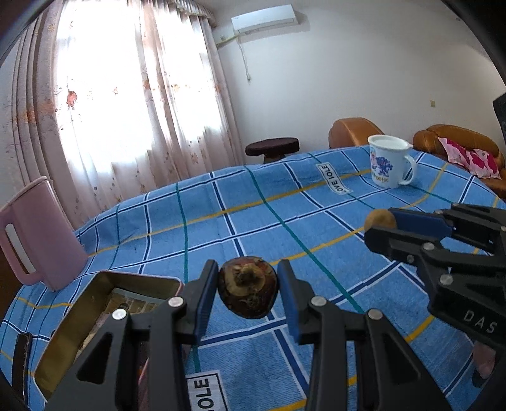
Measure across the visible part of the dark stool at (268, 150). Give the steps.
Real size ≈ 56.5 cm
Edges: (248, 156), (299, 143)
Size in pixels = sqrt((299 - 248)^2 + (156 - 143)^2) = 53 px
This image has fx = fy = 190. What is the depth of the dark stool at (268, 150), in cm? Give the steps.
Depth = focal length * real size / size in pixels = 190 * 56.5 / 53 = 202.5 cm
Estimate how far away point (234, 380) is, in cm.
11.1
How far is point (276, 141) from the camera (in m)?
2.083
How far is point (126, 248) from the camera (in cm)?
32.1
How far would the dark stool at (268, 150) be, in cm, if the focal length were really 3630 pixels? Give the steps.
Depth = focal length * real size / size in pixels = 3630 * 56.5 / 53 = 3869.7 cm
